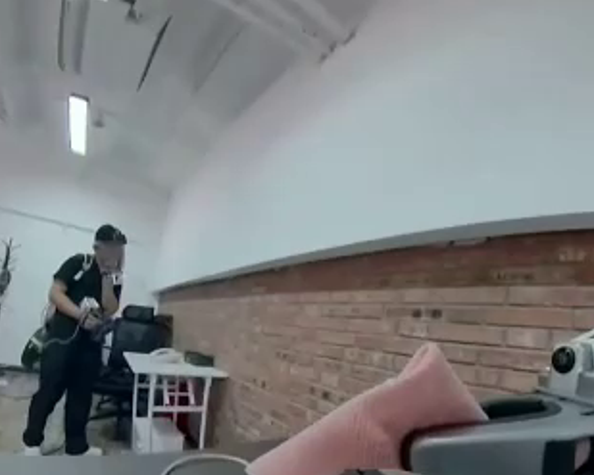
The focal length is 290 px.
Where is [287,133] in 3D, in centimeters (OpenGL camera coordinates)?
(-7.1, 67.8, -196.5)

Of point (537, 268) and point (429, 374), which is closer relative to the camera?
point (429, 374)

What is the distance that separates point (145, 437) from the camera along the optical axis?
161.9 centimetres

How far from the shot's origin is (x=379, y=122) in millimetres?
1235

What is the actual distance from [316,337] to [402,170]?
2.661 feet

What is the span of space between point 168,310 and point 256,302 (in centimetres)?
250.9

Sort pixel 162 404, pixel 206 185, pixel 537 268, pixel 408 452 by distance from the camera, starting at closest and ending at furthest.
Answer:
pixel 408 452 → pixel 537 268 → pixel 162 404 → pixel 206 185

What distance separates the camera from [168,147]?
407.4 centimetres

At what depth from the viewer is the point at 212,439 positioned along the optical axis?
185.4 cm

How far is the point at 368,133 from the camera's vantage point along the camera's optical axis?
1.264 meters

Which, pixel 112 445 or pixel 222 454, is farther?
pixel 112 445

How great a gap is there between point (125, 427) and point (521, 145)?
10.831 feet

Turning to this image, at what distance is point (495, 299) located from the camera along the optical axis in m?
0.717

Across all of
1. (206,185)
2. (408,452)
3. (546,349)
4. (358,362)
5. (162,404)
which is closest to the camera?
(408,452)

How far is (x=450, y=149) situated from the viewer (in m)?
0.882

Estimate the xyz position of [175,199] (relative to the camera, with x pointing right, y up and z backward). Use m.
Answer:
(-1.855, 0.639, -4.589)

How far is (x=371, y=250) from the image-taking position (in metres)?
1.108

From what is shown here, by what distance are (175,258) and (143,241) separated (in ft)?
5.136

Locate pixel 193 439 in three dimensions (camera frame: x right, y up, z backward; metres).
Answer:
(-0.879, -1.488, -1.866)

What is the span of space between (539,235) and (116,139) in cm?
478.6

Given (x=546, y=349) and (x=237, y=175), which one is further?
(x=237, y=175)

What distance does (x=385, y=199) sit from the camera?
1.040 meters

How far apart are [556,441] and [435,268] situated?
3.066ft
